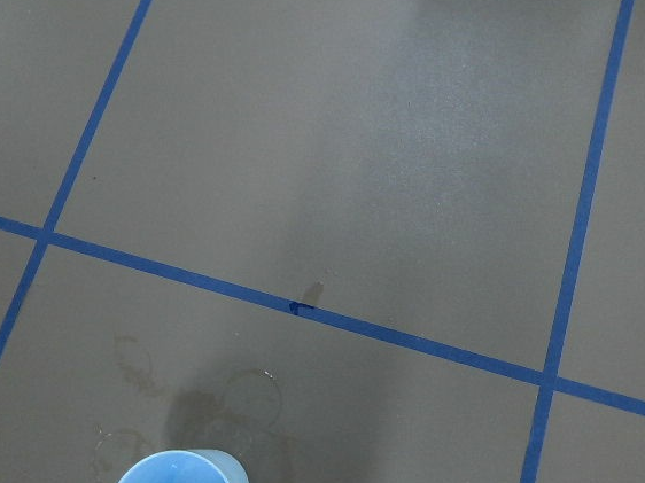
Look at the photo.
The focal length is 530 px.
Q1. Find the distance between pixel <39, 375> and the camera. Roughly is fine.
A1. 40 cm

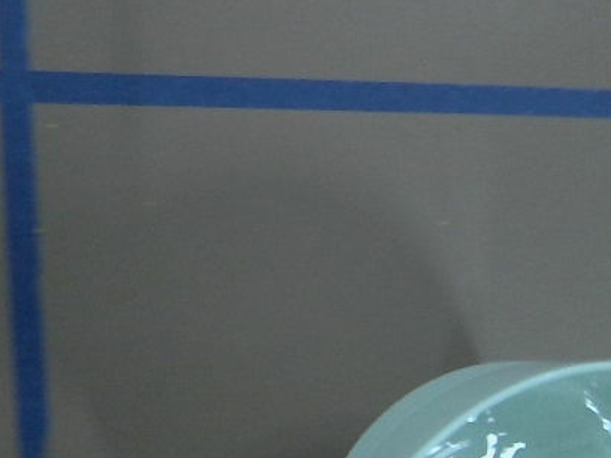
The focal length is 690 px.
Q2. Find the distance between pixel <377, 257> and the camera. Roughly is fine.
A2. 23 cm

